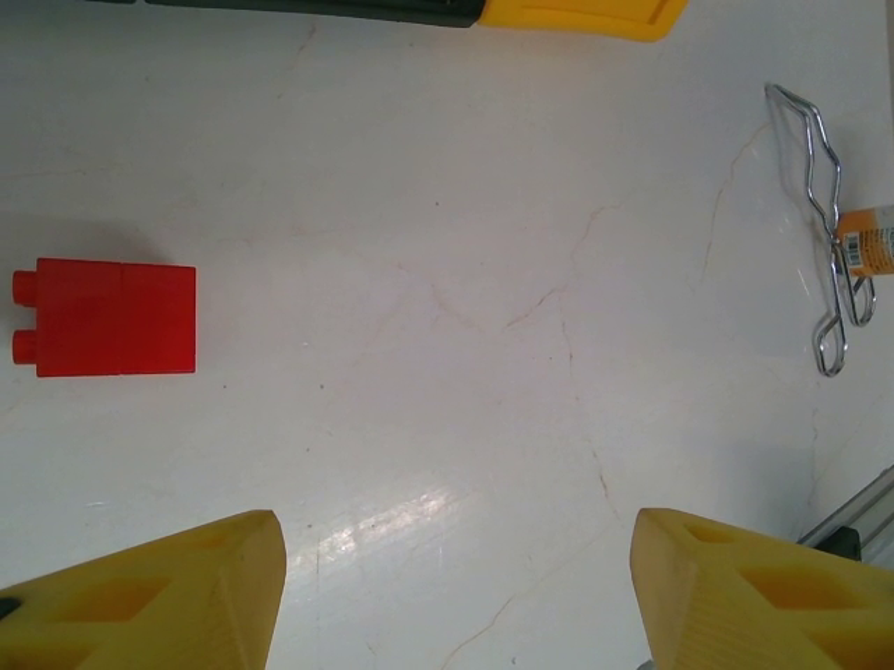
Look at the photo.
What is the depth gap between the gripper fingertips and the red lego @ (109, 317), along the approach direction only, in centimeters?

Still 6.7 cm.

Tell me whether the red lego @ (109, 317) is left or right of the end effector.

Left, I think.

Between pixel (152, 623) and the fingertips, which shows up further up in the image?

The fingertips are further up in the image.

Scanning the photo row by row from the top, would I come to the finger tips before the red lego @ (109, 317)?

No.

